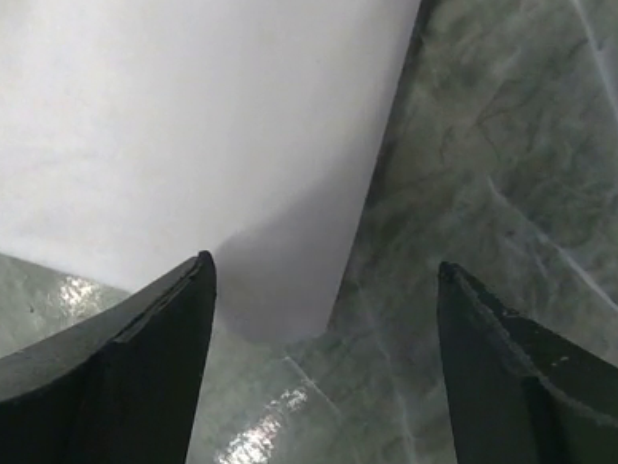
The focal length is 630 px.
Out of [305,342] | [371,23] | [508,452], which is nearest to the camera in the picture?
[508,452]

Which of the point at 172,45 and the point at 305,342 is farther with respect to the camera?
the point at 305,342

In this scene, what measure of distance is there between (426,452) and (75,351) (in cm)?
12.4

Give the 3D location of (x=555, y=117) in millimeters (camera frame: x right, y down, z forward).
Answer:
(66, -31, 163)

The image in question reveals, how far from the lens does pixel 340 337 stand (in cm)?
18.1

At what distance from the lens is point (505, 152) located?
0.166m

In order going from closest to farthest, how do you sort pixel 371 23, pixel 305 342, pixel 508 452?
pixel 508 452
pixel 371 23
pixel 305 342

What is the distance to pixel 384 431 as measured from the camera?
0.605ft

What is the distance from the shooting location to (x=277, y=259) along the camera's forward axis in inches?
6.74

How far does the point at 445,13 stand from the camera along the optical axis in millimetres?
162

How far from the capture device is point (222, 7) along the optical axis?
15.7cm

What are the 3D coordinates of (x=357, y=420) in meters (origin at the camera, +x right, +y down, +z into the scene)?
(0.014, 0.055, 0.185)

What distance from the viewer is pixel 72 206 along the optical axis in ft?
0.561

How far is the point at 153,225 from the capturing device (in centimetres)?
17.2

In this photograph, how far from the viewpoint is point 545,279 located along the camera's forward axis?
0.171m

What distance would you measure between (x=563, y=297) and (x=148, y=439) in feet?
0.387

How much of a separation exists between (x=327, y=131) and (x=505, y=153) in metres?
0.049

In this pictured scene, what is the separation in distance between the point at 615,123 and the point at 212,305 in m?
0.115

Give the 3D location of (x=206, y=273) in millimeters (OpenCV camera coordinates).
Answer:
(-23, 9, 143)

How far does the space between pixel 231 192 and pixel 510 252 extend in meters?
0.078

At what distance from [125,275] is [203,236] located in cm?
2.6

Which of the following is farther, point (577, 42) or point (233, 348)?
point (233, 348)

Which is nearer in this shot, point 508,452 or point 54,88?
point 508,452
